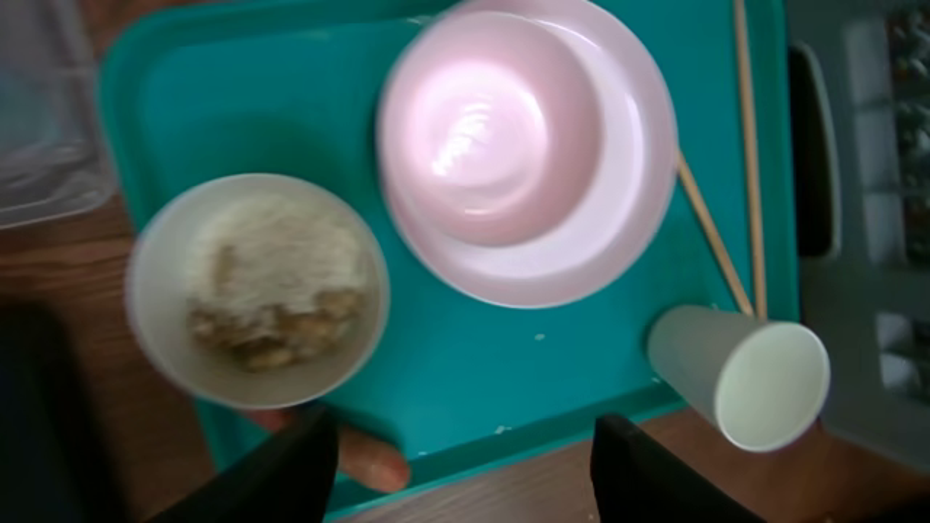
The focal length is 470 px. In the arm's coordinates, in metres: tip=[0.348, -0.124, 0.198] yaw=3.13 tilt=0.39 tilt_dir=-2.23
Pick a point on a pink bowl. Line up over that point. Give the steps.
Pink bowl: at (488, 124)
Going straight down, the gripper lands at: (392, 282)
Gap right in the image ≈ 0.063 m
Gap up in the image ≈ 0.089 m
Image right, in the arm's axes = (cos(yaw), sin(yaw)) = (cos(3.13), sin(3.13)) = (-1.000, 0.012)
Image up, in the arm's axes = (-sin(yaw), cos(yaw)) = (-0.012, -1.000)
Move = gap right * image right + gap up * image up = 0.063 * (-1.000, 0.012) + 0.089 * (-0.012, -1.000) = (-0.064, -0.088) m
Goal = tip + move = (0.348, -0.124) + (-0.064, -0.088) = (0.284, -0.212) m
Distance to move = sqrt((-0.064)^2 + (-0.088)^2) = 0.109 m
Lined up to begin with (within 0.02 m)? 0.109 >= 0.02, so no
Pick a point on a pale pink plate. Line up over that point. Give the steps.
Pale pink plate: at (538, 273)
Going straight down, the gripper lands at: (392, 282)
Gap right in the image ≈ 0.097 m
Gap up in the image ≈ -0.005 m
Image right, in the arm's axes = (cos(yaw), sin(yaw)) = (cos(3.13), sin(3.13)) = (-1.000, 0.012)
Image up, in the arm's axes = (-sin(yaw), cos(yaw)) = (-0.012, -1.000)
Move = gap right * image right + gap up * image up = 0.097 * (-1.000, 0.012) + (-0.005) * (-0.012, -1.000) = (-0.097, 0.006) m
Goal = tip + move = (0.348, -0.124) + (-0.097, 0.006) = (0.251, -0.118) m
Distance to move = sqrt((-0.097)^2 + 0.006^2) = 0.097 m
Lined up to begin with (within 0.02 m)? 0.097 >= 0.02, so no
